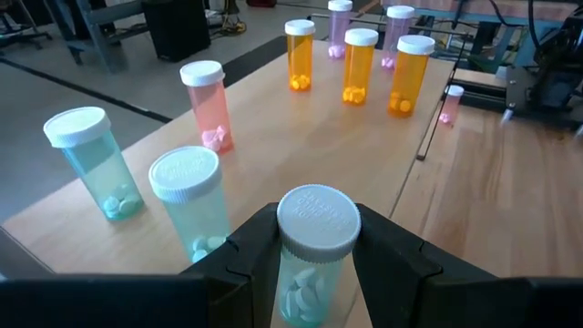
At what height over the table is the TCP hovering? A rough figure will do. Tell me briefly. The drop is 2 inches.
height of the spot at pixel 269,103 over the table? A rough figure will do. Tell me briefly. Its height is 0 inches.
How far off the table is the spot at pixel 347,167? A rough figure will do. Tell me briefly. Its height is 0 inches.
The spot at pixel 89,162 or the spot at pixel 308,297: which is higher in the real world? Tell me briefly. The spot at pixel 89,162 is higher.
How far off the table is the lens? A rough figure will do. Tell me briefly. It's 5 inches up.
